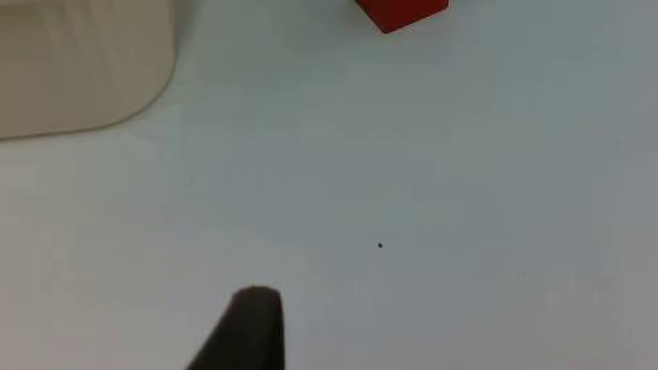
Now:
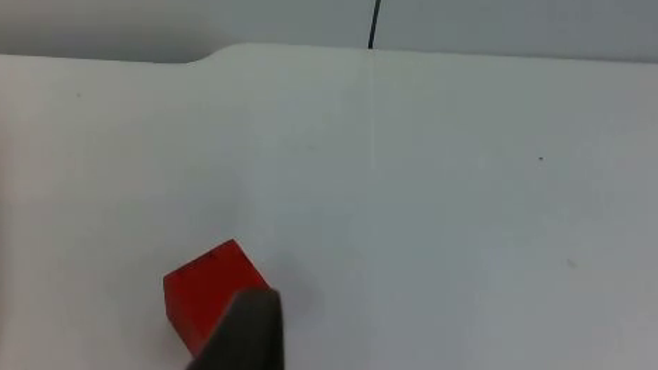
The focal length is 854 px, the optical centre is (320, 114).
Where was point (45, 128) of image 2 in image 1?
out of view
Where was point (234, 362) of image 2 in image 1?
on the gripper
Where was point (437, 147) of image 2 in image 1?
out of view
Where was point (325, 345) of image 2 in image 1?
[499, 18]
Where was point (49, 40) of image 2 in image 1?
out of view
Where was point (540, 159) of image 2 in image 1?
out of view
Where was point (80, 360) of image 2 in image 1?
[269, 19]
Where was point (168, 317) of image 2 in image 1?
out of view
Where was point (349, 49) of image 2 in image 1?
out of view
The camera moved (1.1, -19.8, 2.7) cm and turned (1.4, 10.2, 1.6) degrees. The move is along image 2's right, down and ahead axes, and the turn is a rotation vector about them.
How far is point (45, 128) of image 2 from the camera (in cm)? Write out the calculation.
Match in image 1: out of view, so can't triangulate
Depth ~ 64.8 cm
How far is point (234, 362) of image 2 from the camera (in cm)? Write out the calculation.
Match in image 1: it moves with the camera, so can't triangulate
Depth ~ 9.1 cm
